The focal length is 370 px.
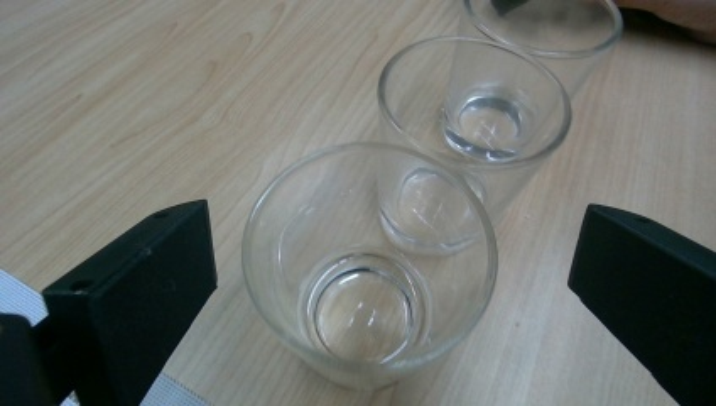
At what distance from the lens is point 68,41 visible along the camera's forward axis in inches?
11.51

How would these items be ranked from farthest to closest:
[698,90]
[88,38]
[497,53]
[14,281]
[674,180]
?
1. [88,38]
2. [698,90]
3. [674,180]
4. [14,281]
5. [497,53]

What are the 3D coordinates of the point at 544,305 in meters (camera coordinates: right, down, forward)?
(0.093, 0.051, 0.182)

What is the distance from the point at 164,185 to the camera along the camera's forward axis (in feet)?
0.718

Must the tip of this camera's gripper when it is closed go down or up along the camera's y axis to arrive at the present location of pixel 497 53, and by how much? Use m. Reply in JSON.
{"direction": "up", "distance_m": 0.074}

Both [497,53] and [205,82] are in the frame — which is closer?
[497,53]

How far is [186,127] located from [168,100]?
1.28 inches

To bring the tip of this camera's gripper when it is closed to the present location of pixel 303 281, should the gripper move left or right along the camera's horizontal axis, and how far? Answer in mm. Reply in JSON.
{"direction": "left", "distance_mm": 36}

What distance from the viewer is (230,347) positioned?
0.558 ft

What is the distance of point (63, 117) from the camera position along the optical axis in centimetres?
24.8

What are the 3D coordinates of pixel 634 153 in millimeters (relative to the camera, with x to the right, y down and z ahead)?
(179, -33, 235)

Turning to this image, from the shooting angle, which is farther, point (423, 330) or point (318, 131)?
point (318, 131)

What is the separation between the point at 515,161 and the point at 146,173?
0.685ft

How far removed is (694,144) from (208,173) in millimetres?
315

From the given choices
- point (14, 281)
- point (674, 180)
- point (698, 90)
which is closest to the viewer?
point (14, 281)

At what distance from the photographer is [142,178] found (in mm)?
221

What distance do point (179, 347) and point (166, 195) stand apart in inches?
3.54

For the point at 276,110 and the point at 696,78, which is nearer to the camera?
the point at 276,110

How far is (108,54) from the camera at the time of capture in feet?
0.933

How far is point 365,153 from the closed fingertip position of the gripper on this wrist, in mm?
33

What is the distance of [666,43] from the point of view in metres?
0.297

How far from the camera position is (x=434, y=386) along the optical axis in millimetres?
162

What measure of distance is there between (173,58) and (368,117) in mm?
164

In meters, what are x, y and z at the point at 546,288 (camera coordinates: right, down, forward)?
(0.096, 0.043, 0.186)

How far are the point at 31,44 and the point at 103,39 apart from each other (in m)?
0.054

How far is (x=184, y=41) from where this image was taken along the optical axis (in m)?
0.294

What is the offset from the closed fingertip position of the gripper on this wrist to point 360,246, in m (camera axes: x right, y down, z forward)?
(-0.008, 0.014, 0.071)
